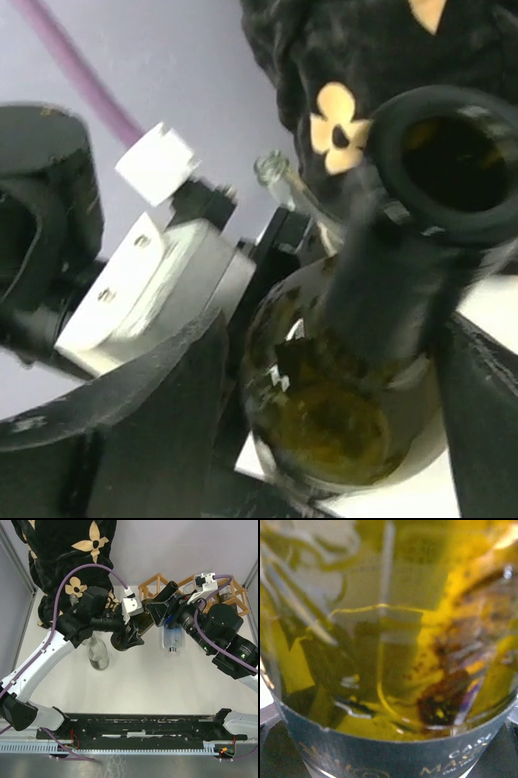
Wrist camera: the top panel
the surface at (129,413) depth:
83 millimetres
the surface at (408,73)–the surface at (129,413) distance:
488 millimetres
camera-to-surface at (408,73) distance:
503 millimetres
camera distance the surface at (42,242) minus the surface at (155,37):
-555 millimetres
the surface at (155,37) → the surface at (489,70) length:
462 millimetres
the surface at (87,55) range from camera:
734 millimetres
